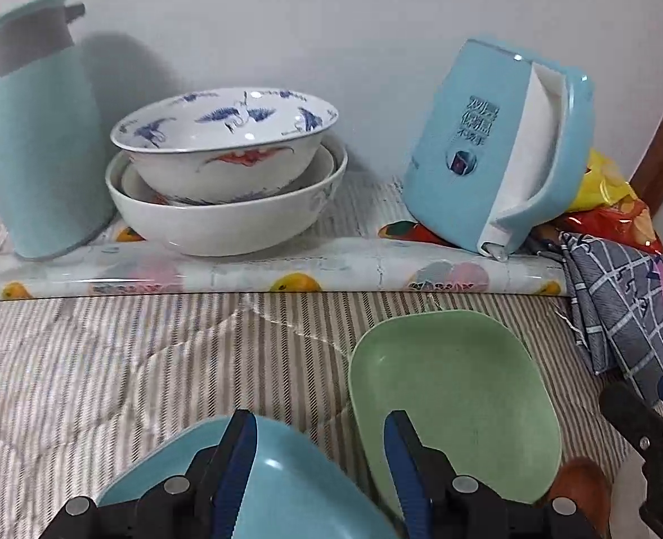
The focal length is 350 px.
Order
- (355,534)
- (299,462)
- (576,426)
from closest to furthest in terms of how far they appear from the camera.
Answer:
1. (355,534)
2. (299,462)
3. (576,426)

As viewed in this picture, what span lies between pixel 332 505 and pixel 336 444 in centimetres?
5.0

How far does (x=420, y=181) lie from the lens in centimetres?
32.4

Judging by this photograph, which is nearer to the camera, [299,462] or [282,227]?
[299,462]

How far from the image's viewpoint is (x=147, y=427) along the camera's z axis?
0.173 meters

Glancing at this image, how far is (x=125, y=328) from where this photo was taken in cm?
21.8

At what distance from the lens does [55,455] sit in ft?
0.474

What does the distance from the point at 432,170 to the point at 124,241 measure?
28.6cm

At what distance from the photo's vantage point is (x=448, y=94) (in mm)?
276

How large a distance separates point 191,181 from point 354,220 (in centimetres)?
17.1

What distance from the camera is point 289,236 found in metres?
0.250

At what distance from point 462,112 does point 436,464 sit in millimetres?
278

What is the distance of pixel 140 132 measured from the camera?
253mm

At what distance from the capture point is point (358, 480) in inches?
6.80

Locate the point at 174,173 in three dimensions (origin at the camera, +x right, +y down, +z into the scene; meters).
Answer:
(-0.099, -0.065, 0.202)

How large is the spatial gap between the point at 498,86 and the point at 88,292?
0.365 m

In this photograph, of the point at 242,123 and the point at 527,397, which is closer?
the point at 527,397

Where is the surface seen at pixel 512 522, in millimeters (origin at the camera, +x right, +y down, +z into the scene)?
(45, 58, 58)

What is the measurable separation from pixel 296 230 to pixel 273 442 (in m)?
0.148

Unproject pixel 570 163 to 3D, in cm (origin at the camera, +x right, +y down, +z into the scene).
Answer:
(16.7, -8.3, 19.5)

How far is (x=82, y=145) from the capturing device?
22.9cm

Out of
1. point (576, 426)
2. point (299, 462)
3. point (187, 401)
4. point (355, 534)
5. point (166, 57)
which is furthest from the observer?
point (166, 57)

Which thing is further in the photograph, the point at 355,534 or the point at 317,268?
the point at 317,268
